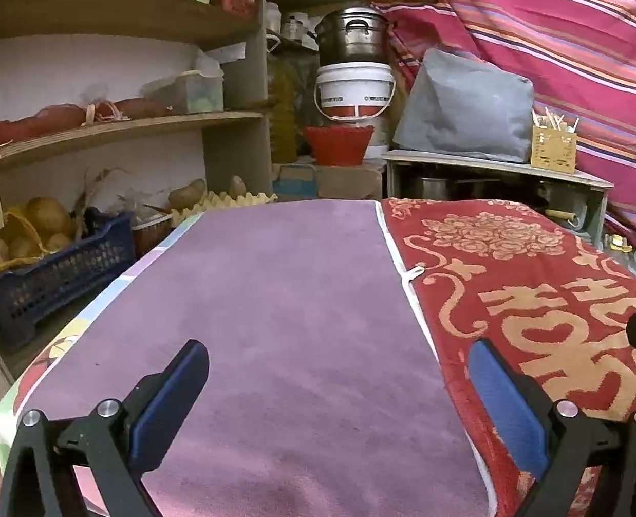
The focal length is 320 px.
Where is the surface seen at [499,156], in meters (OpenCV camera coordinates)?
(0.575, -0.327, 0.860)

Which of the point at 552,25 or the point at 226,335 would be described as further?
the point at 552,25

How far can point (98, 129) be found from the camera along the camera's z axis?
1.375ft

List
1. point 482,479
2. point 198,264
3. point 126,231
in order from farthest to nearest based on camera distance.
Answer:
point 126,231 → point 198,264 → point 482,479

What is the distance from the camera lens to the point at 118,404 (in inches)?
2.64

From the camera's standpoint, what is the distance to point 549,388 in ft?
0.540

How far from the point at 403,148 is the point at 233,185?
2.078ft

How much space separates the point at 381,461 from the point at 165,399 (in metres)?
0.123

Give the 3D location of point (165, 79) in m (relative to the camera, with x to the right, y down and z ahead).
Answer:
(-0.394, -0.448, 0.644)

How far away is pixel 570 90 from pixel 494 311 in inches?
48.40

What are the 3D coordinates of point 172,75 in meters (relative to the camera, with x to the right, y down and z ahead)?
(-0.368, -0.449, 0.635)

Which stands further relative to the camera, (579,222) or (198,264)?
(579,222)

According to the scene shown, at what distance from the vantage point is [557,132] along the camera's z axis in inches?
27.45

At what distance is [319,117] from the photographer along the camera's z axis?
3.809 ft

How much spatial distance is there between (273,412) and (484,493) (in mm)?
134

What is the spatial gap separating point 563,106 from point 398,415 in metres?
1.331

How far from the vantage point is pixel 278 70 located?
0.988 meters

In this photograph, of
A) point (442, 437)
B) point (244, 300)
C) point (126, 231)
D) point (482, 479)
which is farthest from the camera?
point (126, 231)

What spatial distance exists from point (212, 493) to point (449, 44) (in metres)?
1.401

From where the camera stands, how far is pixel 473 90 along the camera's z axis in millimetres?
819

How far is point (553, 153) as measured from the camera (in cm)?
72.7

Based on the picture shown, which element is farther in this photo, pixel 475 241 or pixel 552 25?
pixel 552 25

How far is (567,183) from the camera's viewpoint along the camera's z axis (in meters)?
0.787
